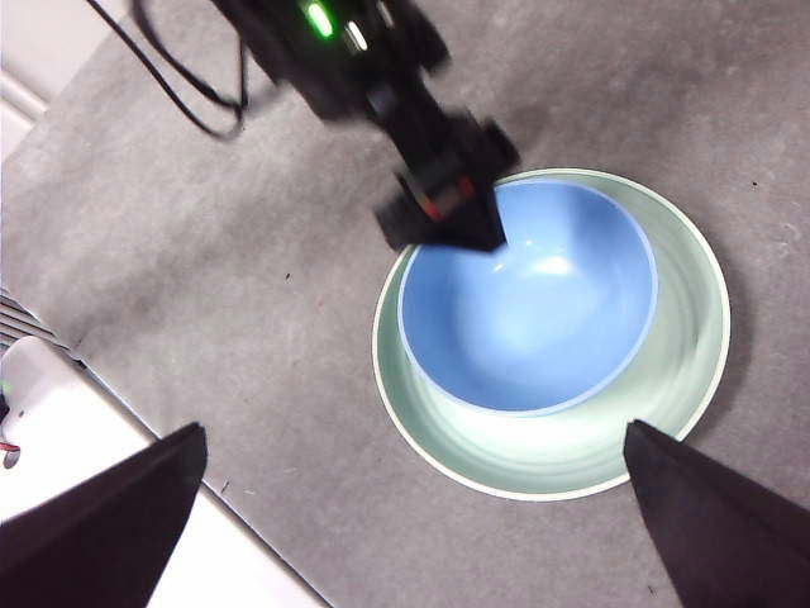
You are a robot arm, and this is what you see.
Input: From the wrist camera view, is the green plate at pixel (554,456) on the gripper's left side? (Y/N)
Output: N.
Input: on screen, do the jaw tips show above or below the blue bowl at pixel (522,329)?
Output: Below.
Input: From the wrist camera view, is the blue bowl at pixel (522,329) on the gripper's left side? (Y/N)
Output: N.
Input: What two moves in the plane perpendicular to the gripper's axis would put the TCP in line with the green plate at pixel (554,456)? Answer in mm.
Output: Right 74 mm, down 116 mm.
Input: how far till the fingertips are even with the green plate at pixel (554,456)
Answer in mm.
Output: 151 mm.
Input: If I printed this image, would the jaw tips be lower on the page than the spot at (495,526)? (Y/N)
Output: N.
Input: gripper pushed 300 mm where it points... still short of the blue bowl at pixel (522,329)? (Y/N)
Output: N.
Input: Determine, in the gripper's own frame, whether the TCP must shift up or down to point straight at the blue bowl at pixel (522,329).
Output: Down.
